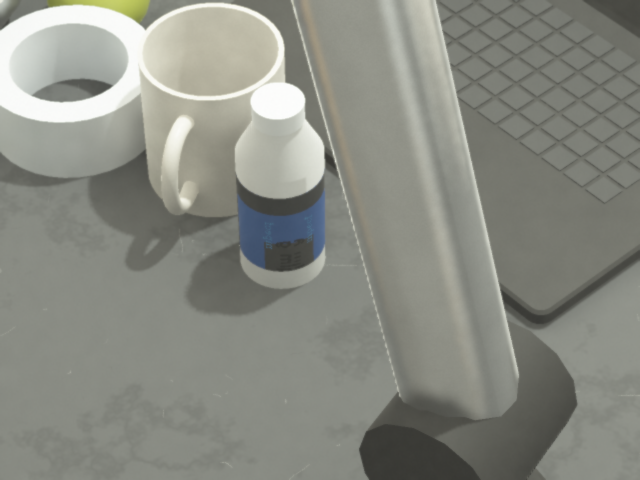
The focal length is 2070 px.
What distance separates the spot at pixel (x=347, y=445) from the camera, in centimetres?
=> Close to 115cm.
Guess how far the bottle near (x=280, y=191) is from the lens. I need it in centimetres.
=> The bottle near (x=280, y=191) sits about 117cm away.
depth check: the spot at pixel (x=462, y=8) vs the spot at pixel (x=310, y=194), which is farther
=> The more distant is the spot at pixel (x=462, y=8).
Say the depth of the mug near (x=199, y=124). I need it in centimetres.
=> That's 122cm.
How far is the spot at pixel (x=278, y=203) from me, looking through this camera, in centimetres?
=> Approximately 118cm.
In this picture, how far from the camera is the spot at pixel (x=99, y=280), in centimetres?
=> Roughly 124cm.
